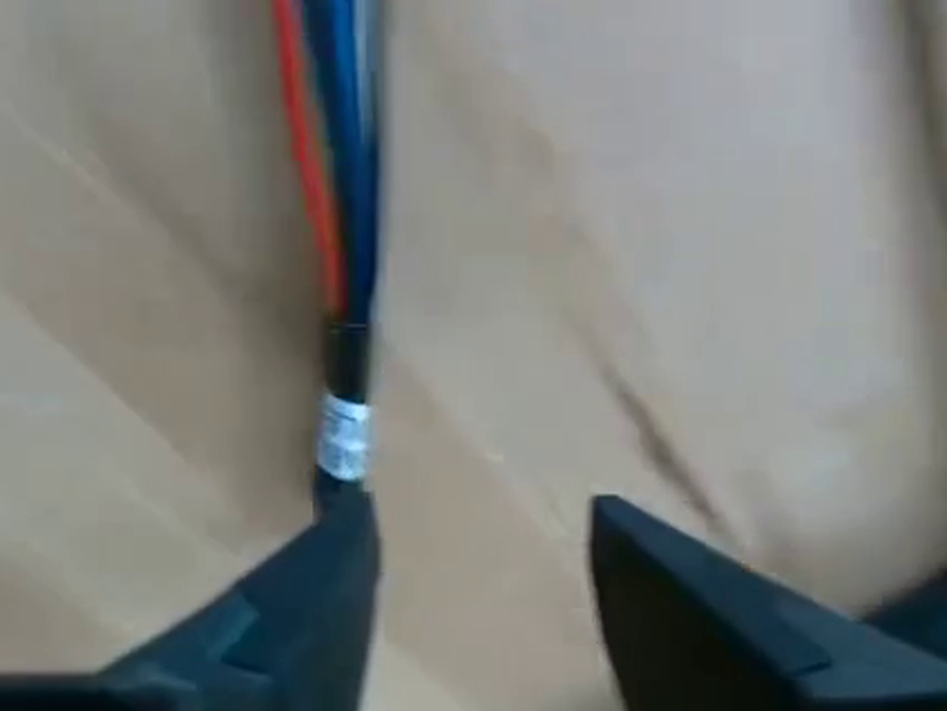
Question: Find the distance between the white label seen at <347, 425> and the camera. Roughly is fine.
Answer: 144 millimeters

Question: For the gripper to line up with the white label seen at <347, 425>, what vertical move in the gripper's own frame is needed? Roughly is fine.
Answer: 1 millimeter up

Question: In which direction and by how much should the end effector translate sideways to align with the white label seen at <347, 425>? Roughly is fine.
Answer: 25 millimeters left

